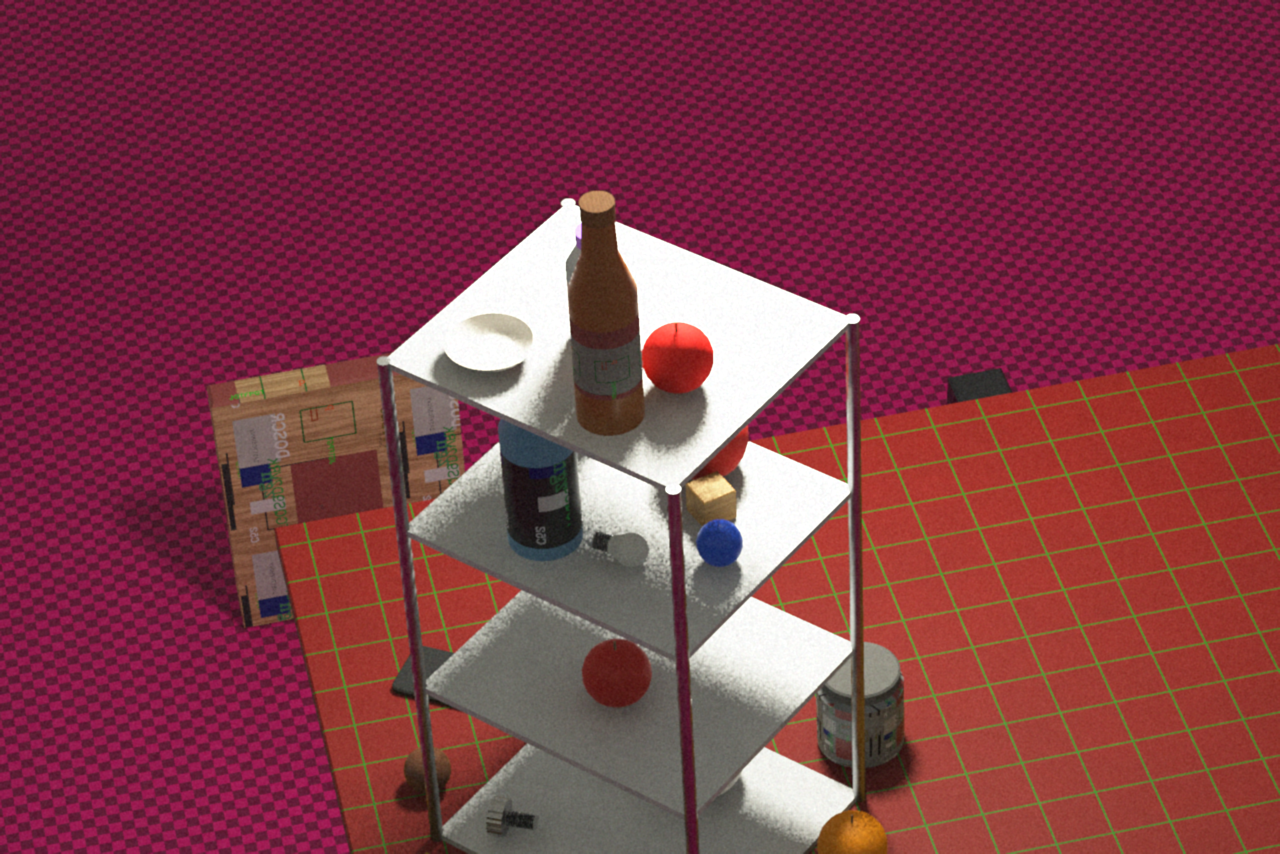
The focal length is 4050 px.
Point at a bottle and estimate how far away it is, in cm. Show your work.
Pixel: (539, 494)
Endpoints: (503, 491), (579, 485)
Apparent size = sqrt((579 - 503)^2 + (491 - 485)^2) = 76 px
Real size: about 6.9 cm
Depth = focal length * real size / apparent size = 4050 * 6.9 / 76 = 367.7 cm
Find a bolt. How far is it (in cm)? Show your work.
Pixel: (507, 817)
Endpoints: (487, 814), (537, 822)
Apparent size = sqrt((537 - 487)^2 + (822 - 814)^2) = 51 px
Real size: about 5.0 cm
Depth = focal length * real size / apparent size = 4050 * 5.0 / 51 = 397.1 cm
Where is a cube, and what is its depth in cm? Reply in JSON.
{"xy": [711, 499], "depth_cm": 368.0}
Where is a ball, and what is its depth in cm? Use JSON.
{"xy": [719, 543], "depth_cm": 363.2}
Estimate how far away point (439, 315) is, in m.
3.64
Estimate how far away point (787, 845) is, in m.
3.94
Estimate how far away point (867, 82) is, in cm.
640.3
